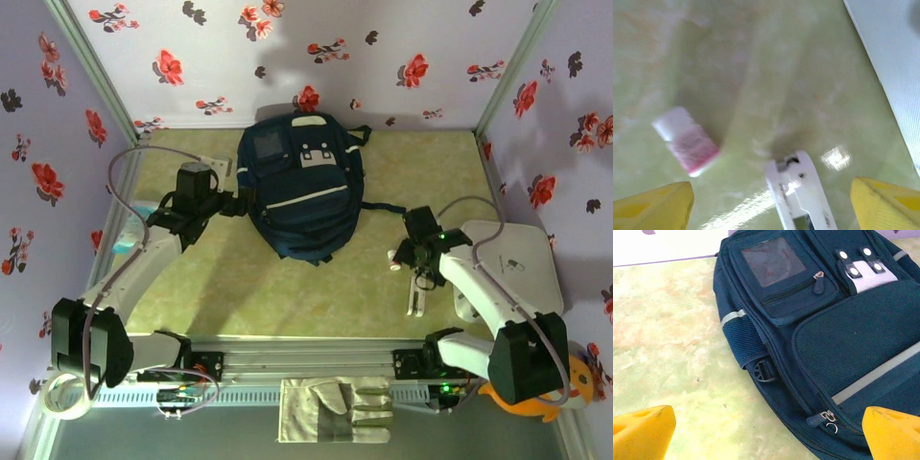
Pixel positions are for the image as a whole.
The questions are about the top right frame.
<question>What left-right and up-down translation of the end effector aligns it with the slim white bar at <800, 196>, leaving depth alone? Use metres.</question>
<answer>Shift it 0.022 metres to the right and 0.038 metres down.</answer>
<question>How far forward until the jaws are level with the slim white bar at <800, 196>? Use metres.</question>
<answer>The slim white bar at <800, 196> is 0.029 metres ahead.</answer>
